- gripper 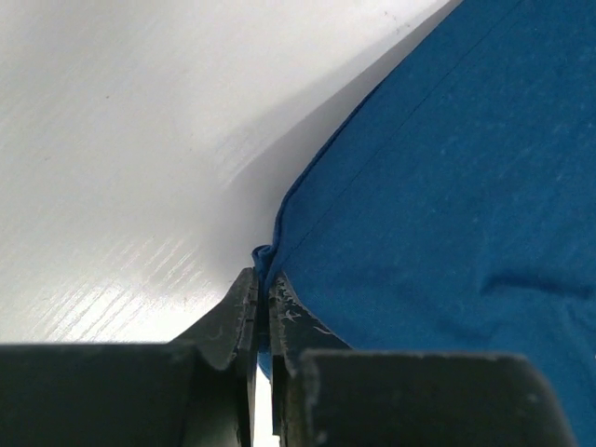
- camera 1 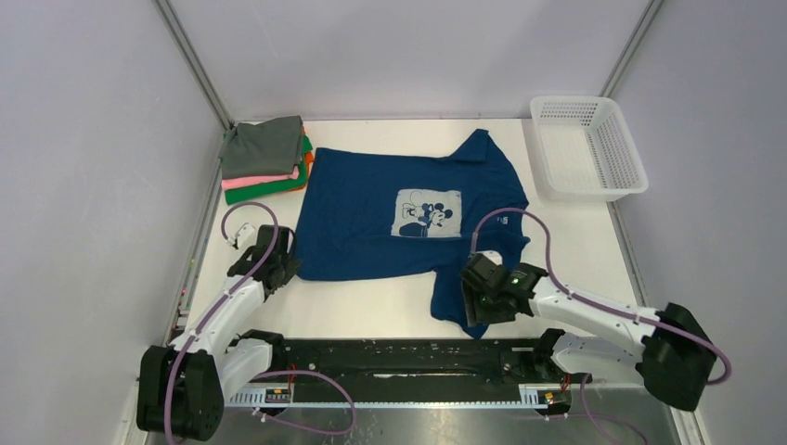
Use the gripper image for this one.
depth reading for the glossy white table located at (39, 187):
13.9cm.
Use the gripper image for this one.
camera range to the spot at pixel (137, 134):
14.6cm.
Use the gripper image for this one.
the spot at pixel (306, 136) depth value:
17.2cm.
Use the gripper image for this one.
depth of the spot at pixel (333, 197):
18.3cm.
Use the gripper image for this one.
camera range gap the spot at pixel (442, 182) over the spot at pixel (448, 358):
16.5cm.
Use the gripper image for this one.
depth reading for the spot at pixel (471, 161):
20.3cm.
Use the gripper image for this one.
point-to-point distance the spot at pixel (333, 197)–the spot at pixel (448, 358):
15.0cm.
